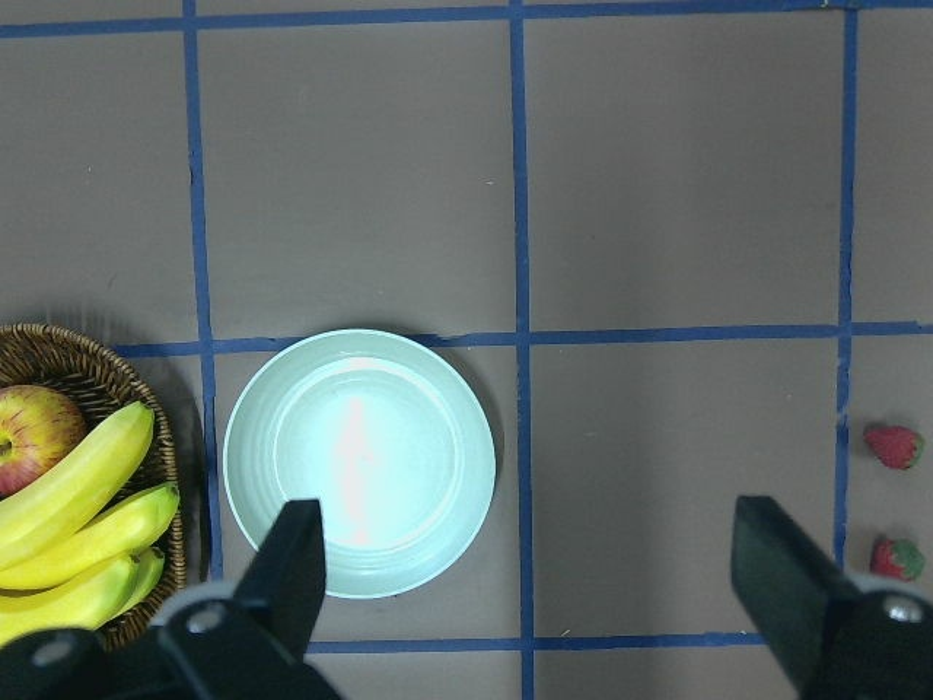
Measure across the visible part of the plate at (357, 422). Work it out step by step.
Actual size ~ 19.7 cm
Opposite edges: (245, 389), (476, 531)
Size in the image = sqrt((476 - 245)**2 + (531 - 389)**2) = 271 px
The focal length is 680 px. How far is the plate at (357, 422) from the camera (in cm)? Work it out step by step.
Distance from the camera = focal length * actual size / size in the image = 680 * 19.7 / 271 = 49.4 cm
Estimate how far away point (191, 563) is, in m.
0.527
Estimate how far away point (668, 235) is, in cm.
50.4
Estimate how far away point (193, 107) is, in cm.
50.2
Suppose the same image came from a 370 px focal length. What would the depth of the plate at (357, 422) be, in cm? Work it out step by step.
Distance from the camera = focal length * actual size / size in the image = 370 * 19.7 / 271 = 26.9 cm
